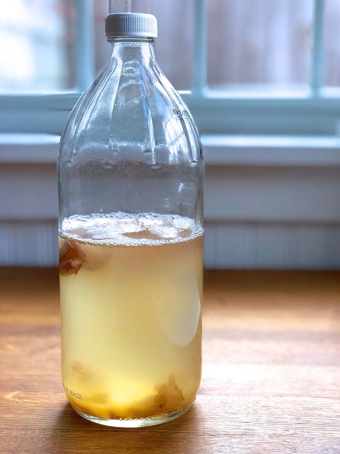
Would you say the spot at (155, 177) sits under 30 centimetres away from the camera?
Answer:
no
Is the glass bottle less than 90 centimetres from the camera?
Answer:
yes
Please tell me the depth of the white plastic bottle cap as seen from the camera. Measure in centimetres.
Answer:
48.0 centimetres
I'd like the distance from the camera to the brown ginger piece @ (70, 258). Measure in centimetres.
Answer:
51.0 centimetres
